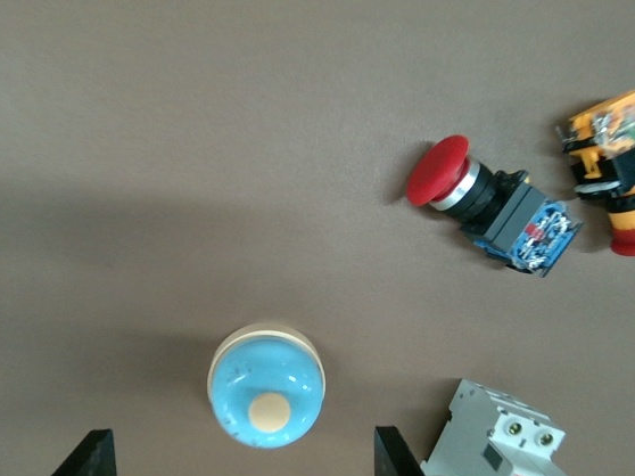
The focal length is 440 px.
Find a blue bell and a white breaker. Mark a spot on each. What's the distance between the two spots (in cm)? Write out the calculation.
Blue bell: at (267, 388), depth ≈ 21.2 cm
White breaker: at (504, 450), depth ≈ 21.0 cm
Offset in the image plane ≈ 11.8 cm
Depth offset = 21.2 - 21.0 = 0.2 cm
Straight-line distance = sqrt(offset in the image plane^2 + depth offset^2) = sqrt(11.8^2 + 0.2^2) = 11.8 cm
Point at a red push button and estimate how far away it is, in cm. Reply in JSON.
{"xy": [487, 199], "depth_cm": 20.6}
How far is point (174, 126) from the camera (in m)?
0.223
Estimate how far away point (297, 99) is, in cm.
22.2
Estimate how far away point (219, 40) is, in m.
0.216
